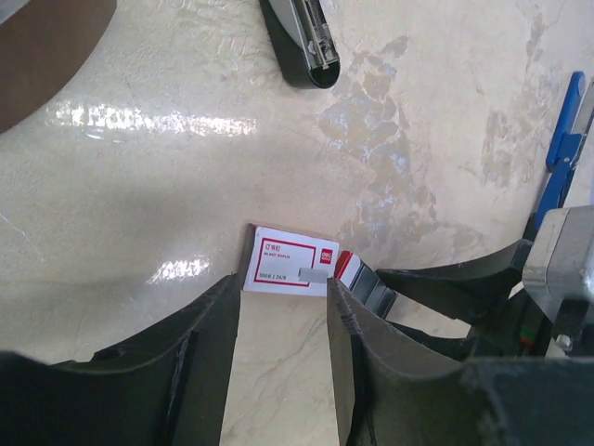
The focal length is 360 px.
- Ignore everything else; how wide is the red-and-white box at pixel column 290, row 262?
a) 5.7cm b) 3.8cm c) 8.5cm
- b
